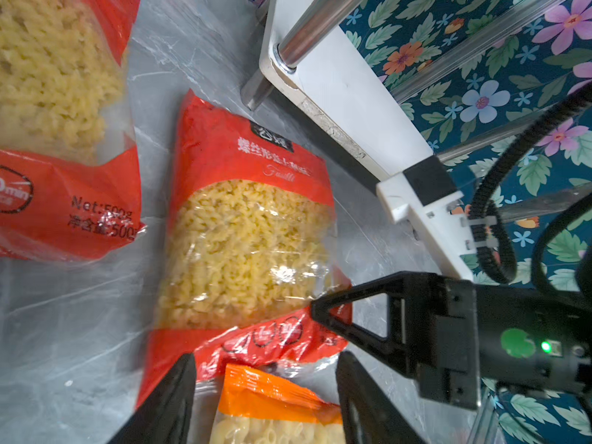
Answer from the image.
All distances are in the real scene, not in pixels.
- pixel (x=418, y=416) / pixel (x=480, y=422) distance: 27.8 cm
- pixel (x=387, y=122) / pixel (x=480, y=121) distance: 35.4 cm
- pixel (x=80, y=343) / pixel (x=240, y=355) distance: 9.8 cm
